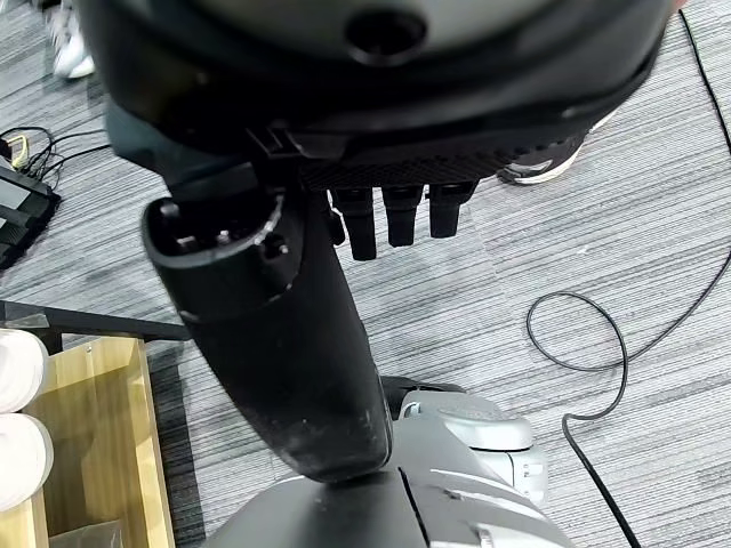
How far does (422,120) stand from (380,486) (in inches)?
4.65

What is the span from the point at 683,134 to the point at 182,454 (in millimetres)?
1002

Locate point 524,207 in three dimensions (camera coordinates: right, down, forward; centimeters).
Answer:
(27.5, -13.0, 59.2)

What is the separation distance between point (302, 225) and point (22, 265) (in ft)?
3.43

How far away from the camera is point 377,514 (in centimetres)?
10.3

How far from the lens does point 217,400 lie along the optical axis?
61.3 centimetres

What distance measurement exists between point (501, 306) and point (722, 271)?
12.67 inches

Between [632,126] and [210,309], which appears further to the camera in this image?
[632,126]

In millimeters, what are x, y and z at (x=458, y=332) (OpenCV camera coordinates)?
(156, 83, 572)

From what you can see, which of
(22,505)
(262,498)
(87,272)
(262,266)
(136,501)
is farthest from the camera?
(87,272)

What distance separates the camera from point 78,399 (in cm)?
59.6

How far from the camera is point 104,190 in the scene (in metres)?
0.77

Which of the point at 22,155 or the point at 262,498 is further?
the point at 22,155

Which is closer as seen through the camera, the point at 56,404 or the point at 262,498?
the point at 262,498

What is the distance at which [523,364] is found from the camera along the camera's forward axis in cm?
54.4

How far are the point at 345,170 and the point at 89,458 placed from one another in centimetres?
74.1

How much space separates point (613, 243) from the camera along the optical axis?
55.1 centimetres

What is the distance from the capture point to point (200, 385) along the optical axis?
625mm

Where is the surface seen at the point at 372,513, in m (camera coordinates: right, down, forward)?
(0.002, 0.070, 0.104)

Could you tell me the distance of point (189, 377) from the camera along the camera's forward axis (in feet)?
2.08

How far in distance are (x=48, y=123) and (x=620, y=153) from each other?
49.80 inches

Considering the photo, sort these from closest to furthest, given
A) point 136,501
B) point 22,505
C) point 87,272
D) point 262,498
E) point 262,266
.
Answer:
point 262,266, point 262,498, point 22,505, point 136,501, point 87,272

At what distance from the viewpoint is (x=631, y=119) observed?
0.58m
